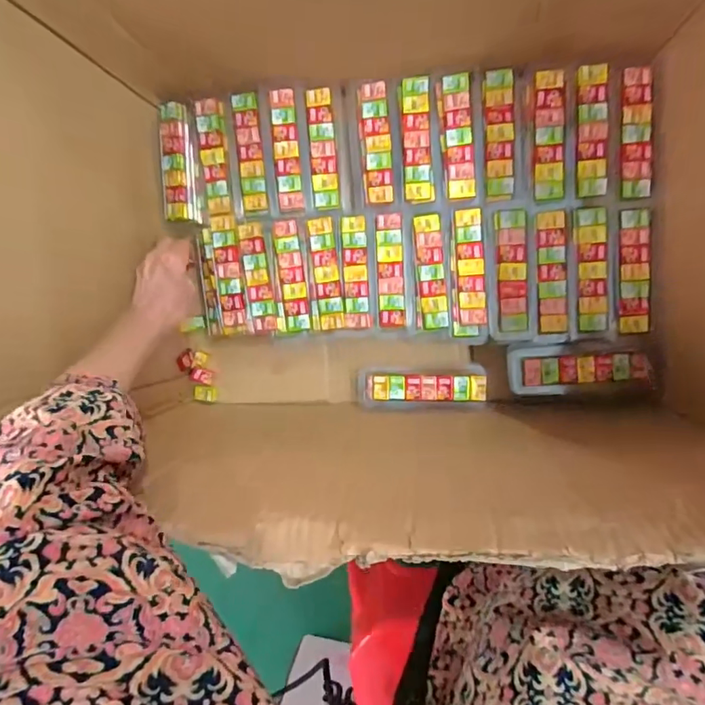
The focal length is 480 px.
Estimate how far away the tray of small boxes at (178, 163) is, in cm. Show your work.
Endpoints: (174, 101), (184, 222)
Actual span ≈ 13.3 cm
Span in pixels = √((184 - 174)² + (222 - 101)²) = 121 px
Depth = focal length · actual span / span in pixels = 480 · 13.3 / 121 = 52.8 cm
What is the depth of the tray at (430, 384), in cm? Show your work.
Endpoints: (357, 386), (487, 384)
Actual span ≈ 14.5 cm
Span in pixels = √((487 - 357)² + (386 - 384)²) = 130 px
Depth = focal length · actual span / span in pixels = 480 · 14.5 / 130 = 53.5 cm
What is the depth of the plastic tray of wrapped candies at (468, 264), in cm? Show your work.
Endpoints: (468, 207), (471, 337)
Actual span ≈ 13.6 cm
Span in pixels = √((471 - 468)² + (337 - 207)²) = 130 px
Depth = focal length · actual span / span in pixels = 480 · 13.6 / 130 = 50.2 cm
